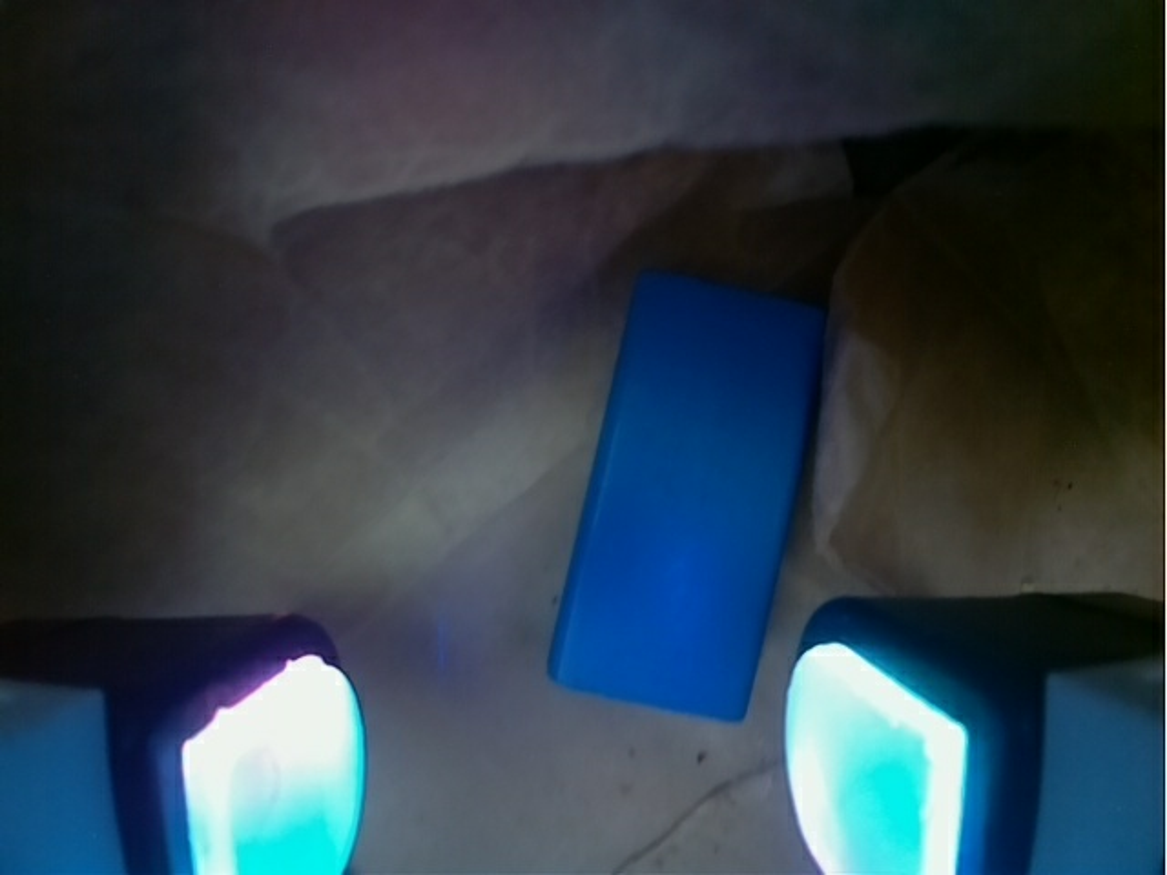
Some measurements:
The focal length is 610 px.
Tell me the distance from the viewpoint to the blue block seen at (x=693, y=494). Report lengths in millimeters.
89 millimeters.
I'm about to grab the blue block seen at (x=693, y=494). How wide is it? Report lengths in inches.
1.2 inches.
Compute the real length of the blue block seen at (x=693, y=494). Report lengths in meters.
0.063 meters.
